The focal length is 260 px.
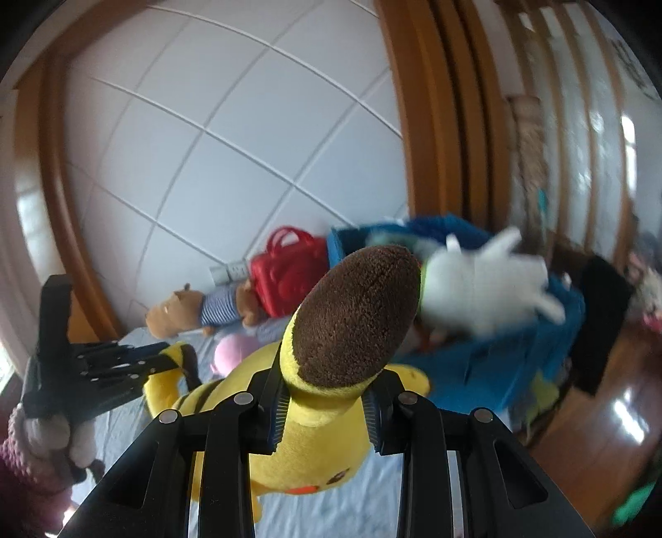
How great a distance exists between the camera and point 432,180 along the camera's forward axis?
0.864 metres

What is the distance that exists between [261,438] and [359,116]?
1036mm

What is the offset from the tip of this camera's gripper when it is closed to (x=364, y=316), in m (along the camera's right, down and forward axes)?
(0.010, -0.027, -0.058)

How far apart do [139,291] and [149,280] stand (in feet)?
0.303

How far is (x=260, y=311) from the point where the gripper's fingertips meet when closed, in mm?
815

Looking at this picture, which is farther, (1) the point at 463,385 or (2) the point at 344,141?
(2) the point at 344,141

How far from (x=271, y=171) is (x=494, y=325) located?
2.853 feet

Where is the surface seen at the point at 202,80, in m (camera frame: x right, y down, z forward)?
(-0.475, -0.776, 0.661)

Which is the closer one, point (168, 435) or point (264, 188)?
point (168, 435)

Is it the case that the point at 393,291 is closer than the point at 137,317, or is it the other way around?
the point at 393,291

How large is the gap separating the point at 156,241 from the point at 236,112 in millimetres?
623

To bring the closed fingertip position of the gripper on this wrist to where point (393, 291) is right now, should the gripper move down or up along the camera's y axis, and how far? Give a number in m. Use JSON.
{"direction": "up", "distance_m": 0.034}

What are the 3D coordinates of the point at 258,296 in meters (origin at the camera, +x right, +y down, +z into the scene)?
(-0.243, 0.051, 0.899)

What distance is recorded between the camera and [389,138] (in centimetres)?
87.6

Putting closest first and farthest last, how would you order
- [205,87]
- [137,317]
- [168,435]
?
[168,435]
[205,87]
[137,317]

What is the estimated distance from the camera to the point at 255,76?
69.7cm

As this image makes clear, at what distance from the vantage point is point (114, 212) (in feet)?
2.647

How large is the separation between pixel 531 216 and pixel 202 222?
1517mm

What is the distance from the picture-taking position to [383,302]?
2.82 inches

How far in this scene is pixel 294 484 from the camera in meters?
0.124

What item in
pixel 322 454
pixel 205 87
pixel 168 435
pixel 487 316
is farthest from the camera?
pixel 205 87

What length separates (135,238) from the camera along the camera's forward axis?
880 millimetres

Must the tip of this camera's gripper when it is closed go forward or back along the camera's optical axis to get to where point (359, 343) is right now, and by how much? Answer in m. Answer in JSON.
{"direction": "back", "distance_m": 0.057}

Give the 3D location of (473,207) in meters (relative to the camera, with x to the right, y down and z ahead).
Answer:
(0.606, -0.310, 0.893)

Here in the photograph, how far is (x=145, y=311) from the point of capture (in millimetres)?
1034

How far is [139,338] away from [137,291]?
0.763ft

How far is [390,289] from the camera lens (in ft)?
0.238
